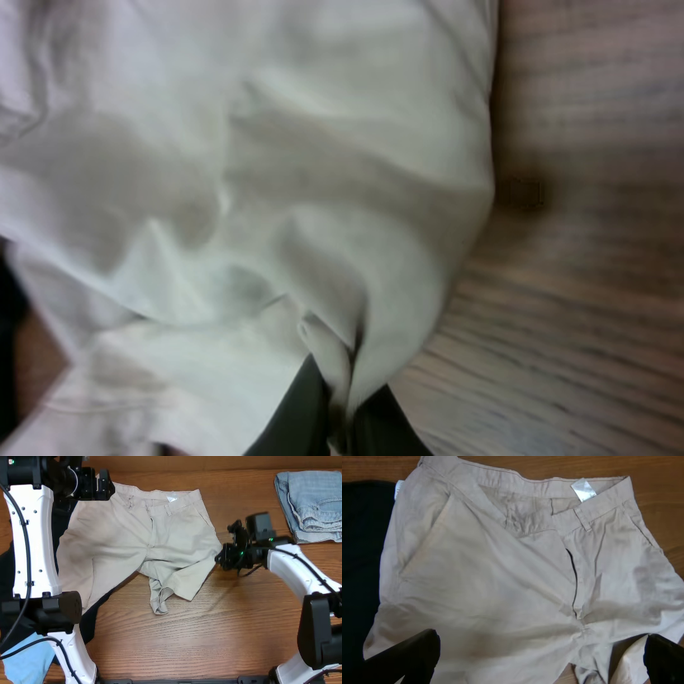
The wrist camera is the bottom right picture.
Which way is the white label at [583, 490] from the fingertips, left or right, and how far? No need to be exact. Use a full sentence. The off-center distance of the white label at [583, 490] from the gripper centerline is 8 centimeters to the right.
How far ahead, along the approach direction, is the white label at [583, 490] from the gripper fingers? No need to be exact. Use a full sentence. The forward distance from the fingertips along the approach axis to the white label at [583, 490] is 38 centimeters.
Please tell me if, in the camera image, the end effector must shift up or down to be aimed at the white label at [583, 490]. Use a full sentence. Pointing the TCP at the white label at [583, 490] means moving it in the image up.
